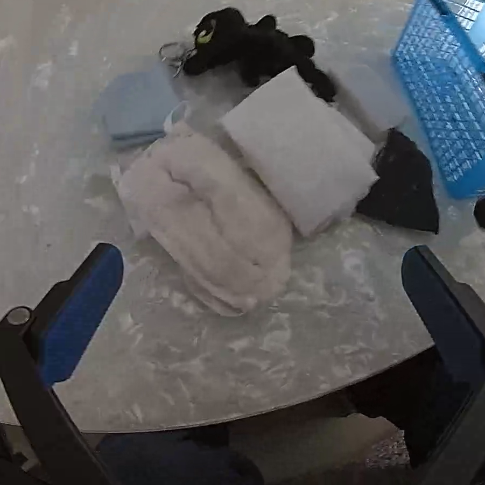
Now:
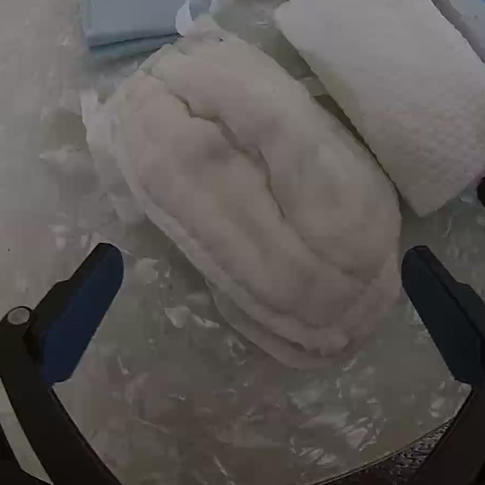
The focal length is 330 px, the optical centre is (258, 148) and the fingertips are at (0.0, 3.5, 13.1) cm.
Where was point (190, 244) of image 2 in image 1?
[171, 248]
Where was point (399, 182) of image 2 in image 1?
[291, 215]
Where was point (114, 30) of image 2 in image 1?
[127, 131]
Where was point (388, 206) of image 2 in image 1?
[284, 228]
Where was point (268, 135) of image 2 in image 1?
[212, 190]
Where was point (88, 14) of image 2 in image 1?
[109, 116]
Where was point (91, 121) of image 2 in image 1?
[117, 182]
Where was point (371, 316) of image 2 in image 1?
[270, 288]
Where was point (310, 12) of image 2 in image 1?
[242, 117]
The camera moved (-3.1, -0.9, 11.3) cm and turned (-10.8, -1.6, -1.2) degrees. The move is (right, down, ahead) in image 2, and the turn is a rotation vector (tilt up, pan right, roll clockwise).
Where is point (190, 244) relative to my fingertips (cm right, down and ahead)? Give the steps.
Match in image 1: (171, 248)
Lens distortion: too large to triangulate
Depth by eye ≈ 11.6 cm
Right of the camera ≈ -2.5 cm
Down from the camera ≈ 3.5 cm
From the fingertips = (right, down, depth) − fingertips = (-2.5, 3.5, 11.6) − (0.0, 3.5, 13.1) = (-2.5, 0.0, -1.5) cm
If I closed now, would that point be between the fingertips? maybe
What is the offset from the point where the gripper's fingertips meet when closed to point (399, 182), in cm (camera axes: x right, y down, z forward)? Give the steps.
Match in image 1: (291, 215)
Lens distortion: too large to triangulate
Depth by eye ≈ 13.4 cm
Right of the camera ≈ 6.1 cm
Down from the camera ≈ 1.5 cm
From the fingertips = (right, down, depth) − fingertips = (6.1, 1.5, 13.4) − (0.0, 3.5, 13.1) = (6.1, -2.0, 0.3) cm
If I closed now, would that point be between the fingertips? no
